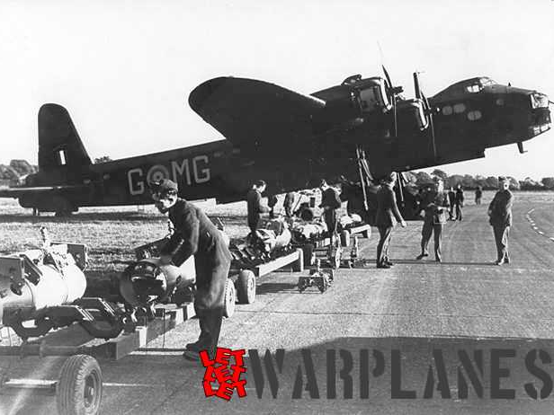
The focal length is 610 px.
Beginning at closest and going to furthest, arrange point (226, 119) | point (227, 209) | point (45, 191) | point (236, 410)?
point (236, 410)
point (226, 119)
point (45, 191)
point (227, 209)

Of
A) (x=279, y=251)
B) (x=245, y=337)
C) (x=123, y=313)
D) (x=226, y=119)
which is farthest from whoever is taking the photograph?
(x=226, y=119)

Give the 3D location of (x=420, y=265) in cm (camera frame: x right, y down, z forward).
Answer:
(344, 139, 1476)

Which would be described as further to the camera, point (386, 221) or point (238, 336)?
point (386, 221)

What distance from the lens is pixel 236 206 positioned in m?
57.9

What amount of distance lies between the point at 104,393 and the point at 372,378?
248cm

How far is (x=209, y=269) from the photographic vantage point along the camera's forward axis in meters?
6.31

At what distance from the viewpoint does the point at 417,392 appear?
5.51m

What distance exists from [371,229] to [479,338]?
20.9 metres

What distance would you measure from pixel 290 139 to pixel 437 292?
25.0 ft

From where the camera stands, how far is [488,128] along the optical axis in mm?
17321

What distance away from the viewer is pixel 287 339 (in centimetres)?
734

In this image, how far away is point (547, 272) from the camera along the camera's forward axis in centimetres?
1333

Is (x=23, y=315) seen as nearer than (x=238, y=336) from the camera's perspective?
Yes

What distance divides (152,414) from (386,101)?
12622 millimetres

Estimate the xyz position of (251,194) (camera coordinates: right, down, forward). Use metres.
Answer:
(-0.51, -0.26, 12.23)

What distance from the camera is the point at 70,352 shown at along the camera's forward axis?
501 cm

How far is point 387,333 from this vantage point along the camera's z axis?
7666mm

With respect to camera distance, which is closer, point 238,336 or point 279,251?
point 238,336

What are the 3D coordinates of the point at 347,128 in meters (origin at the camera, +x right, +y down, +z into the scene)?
(1.89, -2.11, 16.47)

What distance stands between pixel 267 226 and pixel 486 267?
219 inches

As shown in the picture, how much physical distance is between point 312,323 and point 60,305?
11.7 feet

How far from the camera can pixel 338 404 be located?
5184mm
